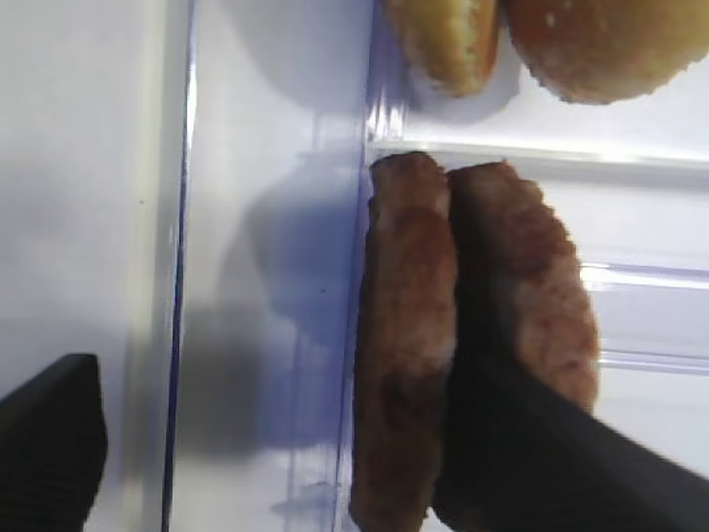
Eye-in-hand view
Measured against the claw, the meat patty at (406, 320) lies right.
